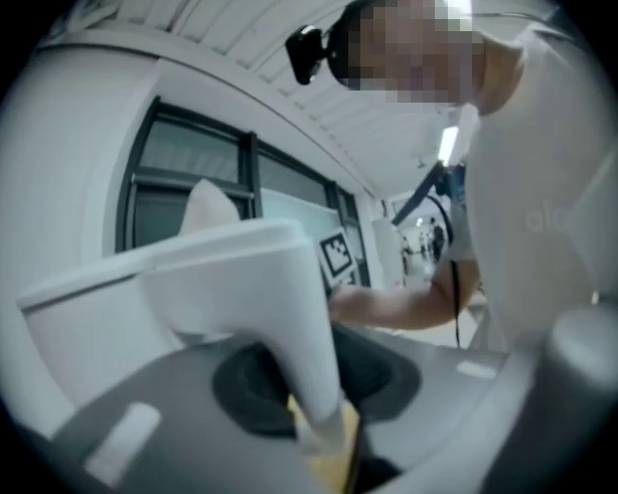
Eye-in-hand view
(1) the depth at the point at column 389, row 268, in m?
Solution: Depth: 2.979 m.
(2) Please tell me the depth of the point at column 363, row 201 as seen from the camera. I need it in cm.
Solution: 331.5 cm.
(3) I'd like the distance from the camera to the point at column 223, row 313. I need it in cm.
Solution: Depth: 6.2 cm.
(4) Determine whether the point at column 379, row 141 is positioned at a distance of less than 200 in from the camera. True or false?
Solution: True
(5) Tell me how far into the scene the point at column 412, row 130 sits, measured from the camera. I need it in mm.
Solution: Maybe 1705 mm.
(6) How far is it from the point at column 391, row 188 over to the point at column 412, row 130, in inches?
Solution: Just about 87.7 in.
